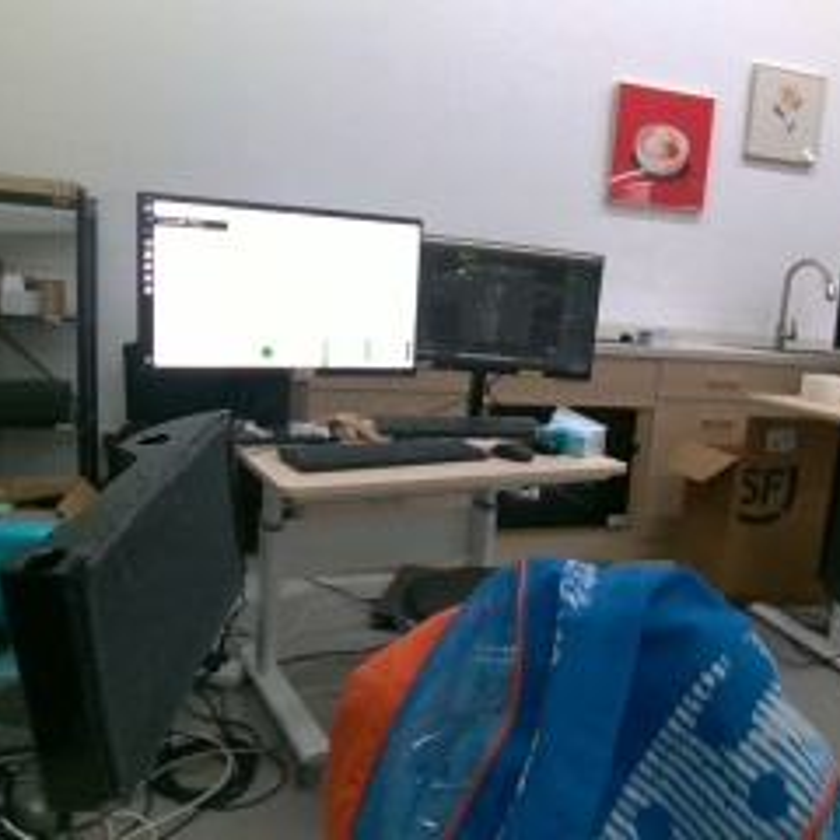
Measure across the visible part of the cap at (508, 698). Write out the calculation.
True size ≈ 13.5 cm
Edge pixels: (341, 698), (785, 698)
Size in pixels = 785 - 341 = 444 px
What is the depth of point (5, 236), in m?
2.663
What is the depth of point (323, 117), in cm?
286.2
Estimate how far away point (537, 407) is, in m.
2.720
